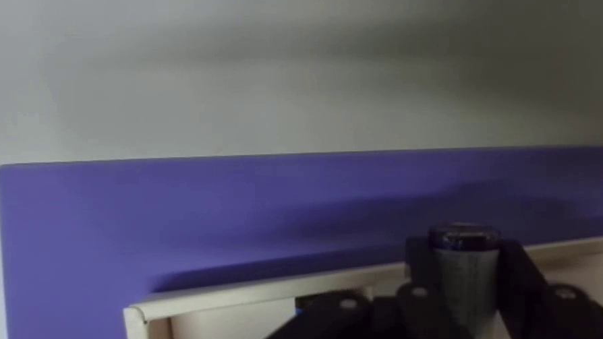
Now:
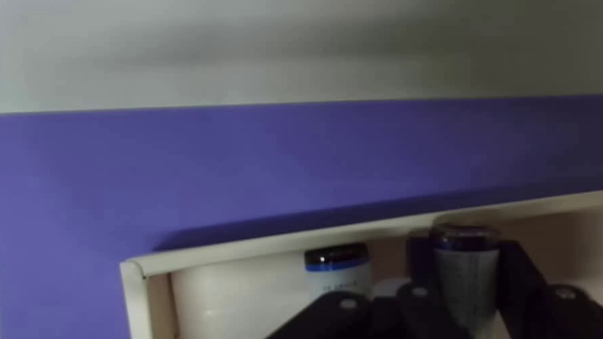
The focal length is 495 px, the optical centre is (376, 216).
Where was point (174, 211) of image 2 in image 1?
[175, 256]
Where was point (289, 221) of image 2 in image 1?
[282, 266]
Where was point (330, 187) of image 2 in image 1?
[322, 234]
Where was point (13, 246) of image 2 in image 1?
[24, 287]
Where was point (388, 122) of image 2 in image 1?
[377, 174]
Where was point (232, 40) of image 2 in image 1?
[234, 97]
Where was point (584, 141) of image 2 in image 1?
[562, 193]
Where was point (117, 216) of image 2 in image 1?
[122, 260]
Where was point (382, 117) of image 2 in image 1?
[372, 170]
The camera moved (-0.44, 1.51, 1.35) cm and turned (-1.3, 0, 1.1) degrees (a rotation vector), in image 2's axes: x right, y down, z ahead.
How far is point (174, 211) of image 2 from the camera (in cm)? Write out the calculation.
Match in image 1: (175, 256)
Lens distortion: small
Without the rotation = (175, 256) rotated by (1.3, 0, -1.1) degrees = (176, 249)
Shift in y = 249 − 211 = 38 px
Pixels from centre = 249 − 216 = 33 px
Depth = (focal length × move down − pixels from centre × move ahead) / shift = (495 × 1.51 − 33 × 1.35) / 38 = (747.45 − 44.55) / 38 = 702.9 / 38 = 18.5 cm
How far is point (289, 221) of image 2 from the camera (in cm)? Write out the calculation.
Match in image 1: (282, 266)
Lens distortion: small
Without the rotation = (282, 266) rotated by (1.3, 0, -1.1) degrees = (283, 256)
Shift in y = 256 − 221 = 35 px
Pixels from centre = 256 − 216 = 40 px
Depth = (focal length × move down − pixels from centre × move ahead) / shift = (495 × 1.51 − 40 × 1.35) / 35 = (747.45 − 54) / 35 = 693.45 / 35 = 19.8 cm
